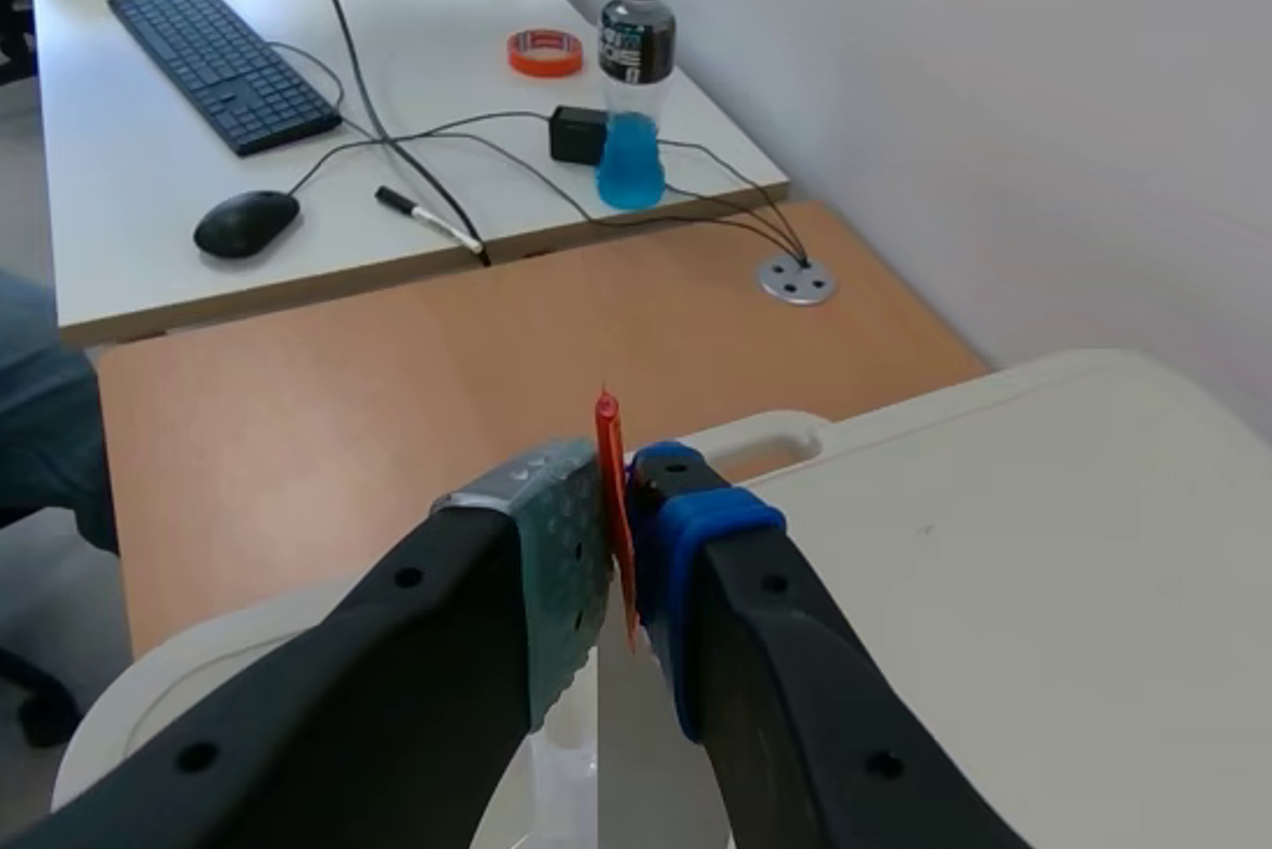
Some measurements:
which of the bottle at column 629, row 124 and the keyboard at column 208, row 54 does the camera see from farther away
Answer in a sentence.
When the bottle at column 629, row 124 and the keyboard at column 208, row 54 are compared by camera distance, the farther is the keyboard.
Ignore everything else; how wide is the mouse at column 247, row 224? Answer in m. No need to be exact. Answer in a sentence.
From the image, the width of the mouse at column 247, row 224 is estimated at 0.05 m.
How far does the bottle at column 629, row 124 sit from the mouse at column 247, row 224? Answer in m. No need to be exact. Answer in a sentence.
distance from the mouse at column 247, row 224 to the bottle at column 629, row 124 is roughly 0.36 m
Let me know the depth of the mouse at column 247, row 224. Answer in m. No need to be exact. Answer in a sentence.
The depth of the mouse at column 247, row 224 is 0.81 m.
